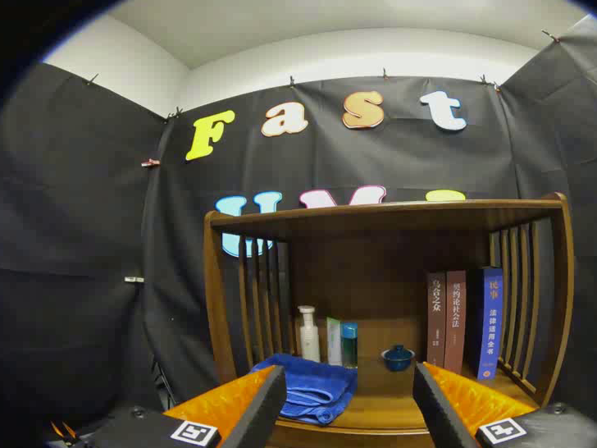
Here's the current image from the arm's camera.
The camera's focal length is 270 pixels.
From the camera's viewpoint, the farther of point <494, 159> and the wooden cabinet at <385, 299> is point <494, 159>.
Checking point <273, 241> against point <507, 193>, the farther from the camera turns out to be point <507, 193>.
The camera is separated from point <528, 280> by 0.352 m.
